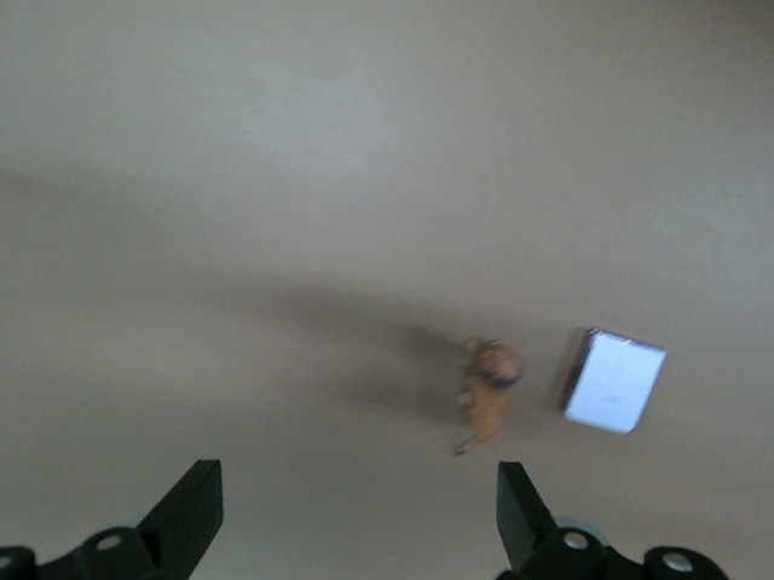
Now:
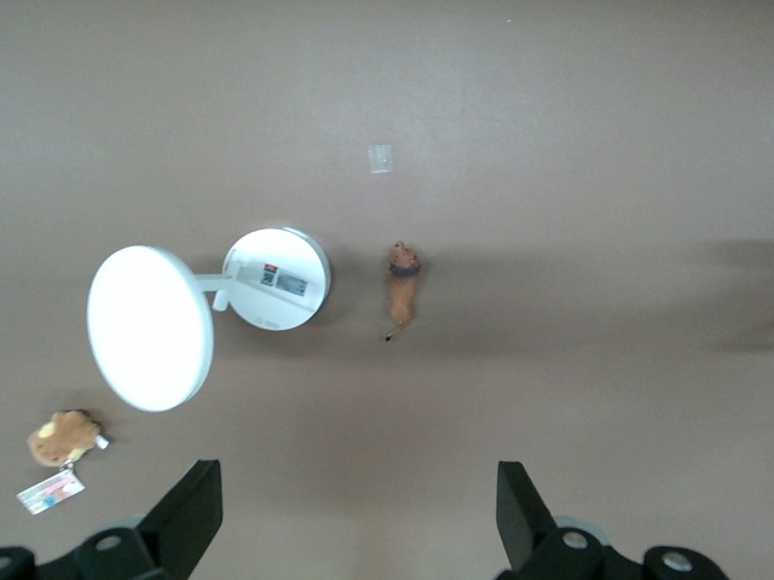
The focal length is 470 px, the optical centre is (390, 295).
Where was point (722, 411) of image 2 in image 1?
[430, 466]
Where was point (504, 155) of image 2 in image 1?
[185, 48]
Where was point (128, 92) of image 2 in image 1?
out of view
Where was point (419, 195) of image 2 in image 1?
[50, 70]
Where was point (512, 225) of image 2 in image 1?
[183, 151]
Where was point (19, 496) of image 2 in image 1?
out of view
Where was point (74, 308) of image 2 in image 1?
out of view
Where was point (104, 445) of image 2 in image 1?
out of view
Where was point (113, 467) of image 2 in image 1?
out of view
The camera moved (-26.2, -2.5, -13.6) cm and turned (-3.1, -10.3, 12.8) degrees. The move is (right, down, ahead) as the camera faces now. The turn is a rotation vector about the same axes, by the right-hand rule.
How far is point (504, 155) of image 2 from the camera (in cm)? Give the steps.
Match in image 1: (185, 48)
Lens distortion: small
Without the rotation = (185, 48) rotated by (3.1, 10.3, -12.8) degrees = (226, 74)
Shift in x = 226 - 504 = -278 px
Pixels from centre = 226 - 390 = -164 px
Depth = (focal length * move right - pixels from centre * move ahead) / shift = (470 * (-26.2) - (-164) * (-13.6)) / (-278) = (-12314 - 2230.4) / (-278) = -14544.4 / (-278) = 52.3 cm
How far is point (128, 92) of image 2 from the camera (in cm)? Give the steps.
Match in image 1: out of view, so can't triangulate
Depth by eye ~ 51.7 cm
